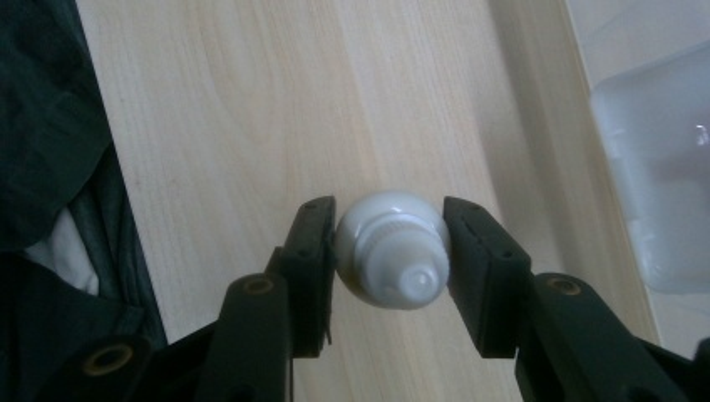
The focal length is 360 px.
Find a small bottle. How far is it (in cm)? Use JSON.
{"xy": [392, 247], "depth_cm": 8.0}
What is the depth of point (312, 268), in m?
0.07
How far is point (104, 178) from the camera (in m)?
0.23
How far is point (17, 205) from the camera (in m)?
0.22
